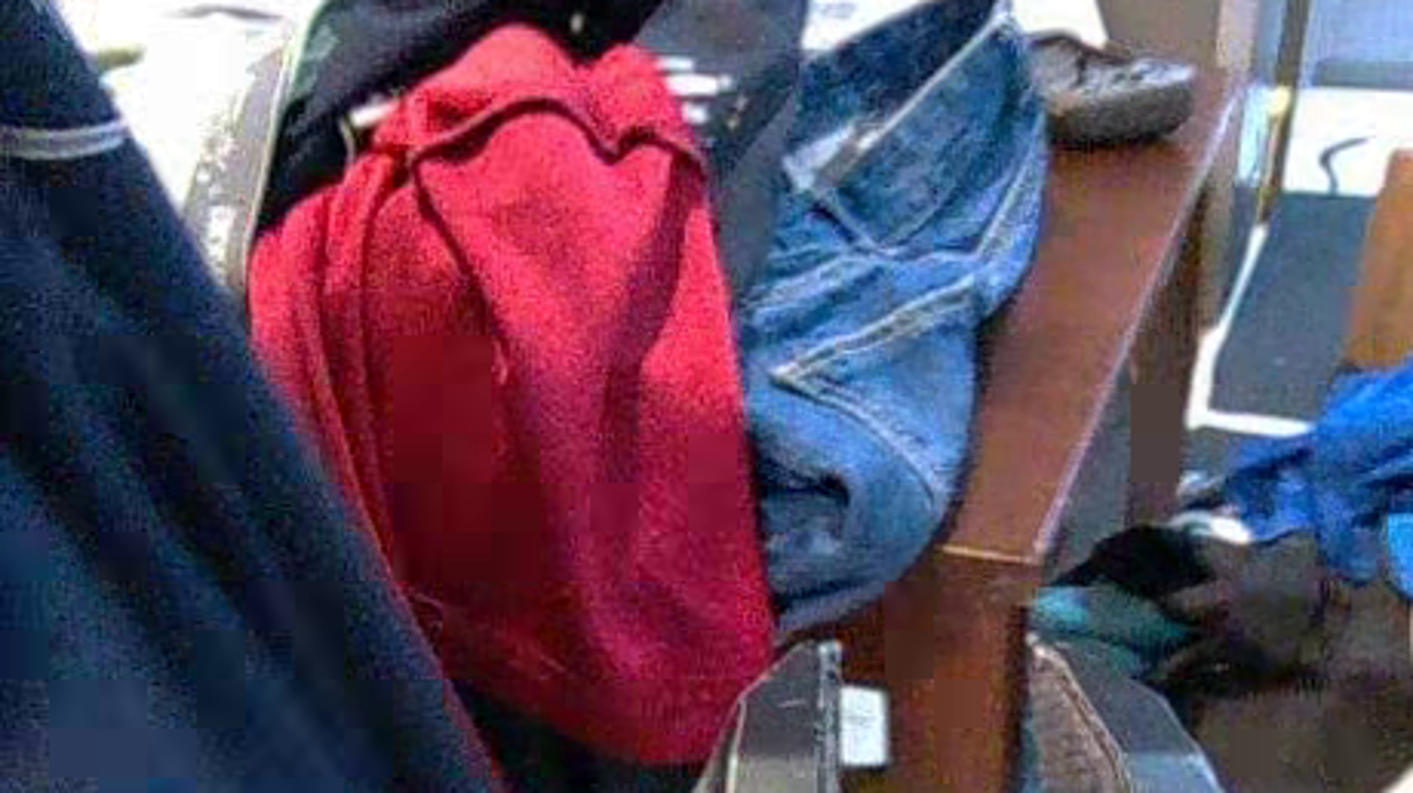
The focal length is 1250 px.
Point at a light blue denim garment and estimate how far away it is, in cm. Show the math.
Location: (907, 232)
Edges: (763, 275), (974, 333)
Apparent span = √((974 - 763)² + (333 - 275)²) = 219 px
Actual span ≈ 7.7 cm
Distance = focal length × actual span / apparent span = 1250 × 7.7 / 219 = 43.9 cm
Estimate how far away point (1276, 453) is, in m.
0.53
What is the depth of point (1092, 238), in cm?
56.1
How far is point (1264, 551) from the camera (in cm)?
49.6
